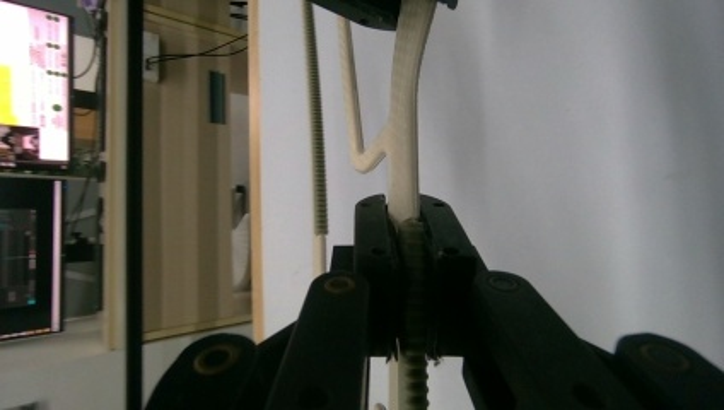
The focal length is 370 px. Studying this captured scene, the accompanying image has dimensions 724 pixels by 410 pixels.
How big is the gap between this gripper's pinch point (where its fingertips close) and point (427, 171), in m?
0.146

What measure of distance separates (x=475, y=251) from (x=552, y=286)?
5.14 inches

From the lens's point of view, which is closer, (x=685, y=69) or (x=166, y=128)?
(x=685, y=69)

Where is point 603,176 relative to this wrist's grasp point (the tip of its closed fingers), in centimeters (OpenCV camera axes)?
(9.9, -2.0, 5.3)

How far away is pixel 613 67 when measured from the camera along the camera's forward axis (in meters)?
0.163

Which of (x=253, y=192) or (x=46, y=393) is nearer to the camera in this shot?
(x=253, y=192)

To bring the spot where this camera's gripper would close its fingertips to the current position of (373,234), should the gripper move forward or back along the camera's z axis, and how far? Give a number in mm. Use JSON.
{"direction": "back", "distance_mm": 24}

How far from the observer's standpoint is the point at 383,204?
112mm

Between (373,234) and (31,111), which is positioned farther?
(31,111)

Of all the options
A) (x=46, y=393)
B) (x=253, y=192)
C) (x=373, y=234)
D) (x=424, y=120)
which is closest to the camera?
(x=373, y=234)

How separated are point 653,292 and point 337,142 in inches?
10.08

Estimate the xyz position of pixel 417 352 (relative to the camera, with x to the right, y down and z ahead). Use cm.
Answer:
(1.2, 3.3, 8.2)

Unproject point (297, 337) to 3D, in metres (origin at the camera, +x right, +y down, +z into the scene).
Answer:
(-0.010, 0.021, 0.060)

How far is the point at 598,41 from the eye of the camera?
0.549 ft

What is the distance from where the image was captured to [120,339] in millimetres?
1178

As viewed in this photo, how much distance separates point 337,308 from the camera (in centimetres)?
6.6

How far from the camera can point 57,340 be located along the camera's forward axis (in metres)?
1.340

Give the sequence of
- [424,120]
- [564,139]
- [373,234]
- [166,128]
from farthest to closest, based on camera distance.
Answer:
[166,128] > [424,120] > [564,139] > [373,234]

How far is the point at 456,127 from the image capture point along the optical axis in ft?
0.763

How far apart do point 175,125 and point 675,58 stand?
150.9cm

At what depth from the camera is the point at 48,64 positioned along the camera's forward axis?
4.709ft

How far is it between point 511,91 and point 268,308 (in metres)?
0.384

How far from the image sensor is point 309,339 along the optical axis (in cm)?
5.9

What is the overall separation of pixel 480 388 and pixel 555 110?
6.21 inches

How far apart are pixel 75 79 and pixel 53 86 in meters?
0.083

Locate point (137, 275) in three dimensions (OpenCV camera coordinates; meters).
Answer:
(-0.596, 0.187, 0.975)

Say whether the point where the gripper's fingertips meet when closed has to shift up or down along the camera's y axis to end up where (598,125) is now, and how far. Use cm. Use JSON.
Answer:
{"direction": "up", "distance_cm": 4.4}
